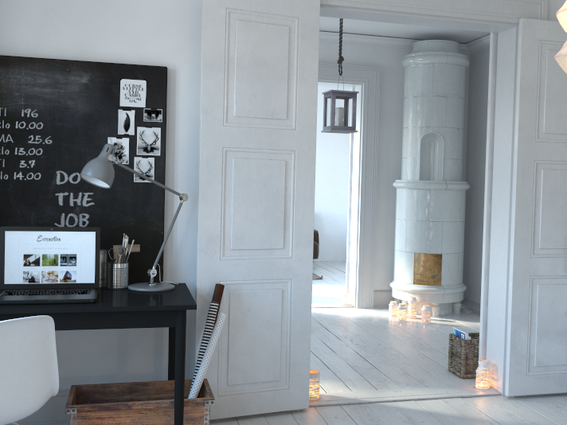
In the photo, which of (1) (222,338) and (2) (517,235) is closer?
(1) (222,338)

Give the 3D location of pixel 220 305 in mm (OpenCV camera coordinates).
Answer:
(-334, 498, 3830)

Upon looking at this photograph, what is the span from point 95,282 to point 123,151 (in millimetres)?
733

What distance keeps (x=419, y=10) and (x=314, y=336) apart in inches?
117

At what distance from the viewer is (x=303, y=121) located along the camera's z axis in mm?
3941

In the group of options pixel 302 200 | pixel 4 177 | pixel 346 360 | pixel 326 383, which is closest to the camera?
pixel 4 177

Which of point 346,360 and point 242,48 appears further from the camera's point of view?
point 346,360

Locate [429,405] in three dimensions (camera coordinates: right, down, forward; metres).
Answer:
(0.87, 1.15, 4.19)

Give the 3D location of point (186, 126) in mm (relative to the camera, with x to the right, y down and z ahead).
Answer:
(-527, -473, 3893)

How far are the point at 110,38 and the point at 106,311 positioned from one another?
1.52 metres

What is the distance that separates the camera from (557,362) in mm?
4375

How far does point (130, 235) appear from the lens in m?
3.81

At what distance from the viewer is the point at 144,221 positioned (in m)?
3.82

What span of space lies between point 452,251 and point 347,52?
7.53 feet

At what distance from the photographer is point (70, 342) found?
12.6ft

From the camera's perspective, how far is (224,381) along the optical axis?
3.87 meters

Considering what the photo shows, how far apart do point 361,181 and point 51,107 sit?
4079 mm

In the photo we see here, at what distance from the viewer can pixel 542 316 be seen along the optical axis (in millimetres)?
4334

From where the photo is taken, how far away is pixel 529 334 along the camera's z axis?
4.32 m

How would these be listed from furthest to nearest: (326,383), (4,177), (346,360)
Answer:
1. (346,360)
2. (326,383)
3. (4,177)

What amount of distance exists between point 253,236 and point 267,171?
0.36m

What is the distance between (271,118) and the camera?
3.88 m

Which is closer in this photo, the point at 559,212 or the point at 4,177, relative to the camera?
the point at 4,177
